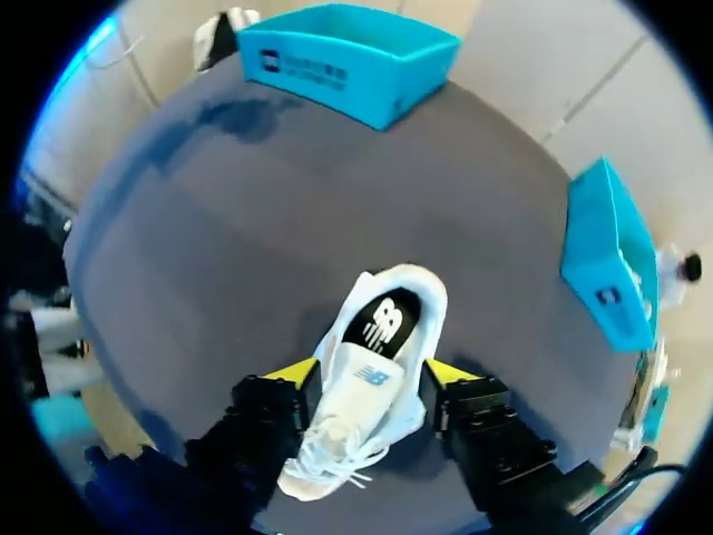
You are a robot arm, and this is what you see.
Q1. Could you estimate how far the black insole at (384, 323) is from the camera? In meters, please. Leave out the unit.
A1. 0.191

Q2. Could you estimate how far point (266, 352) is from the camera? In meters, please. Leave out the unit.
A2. 0.244

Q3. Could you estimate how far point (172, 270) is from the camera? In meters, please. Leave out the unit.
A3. 0.241

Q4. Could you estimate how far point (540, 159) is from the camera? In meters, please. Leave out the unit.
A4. 0.408

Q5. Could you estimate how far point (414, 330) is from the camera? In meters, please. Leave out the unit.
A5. 0.192

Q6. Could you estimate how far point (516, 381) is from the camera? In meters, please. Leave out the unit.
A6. 0.281

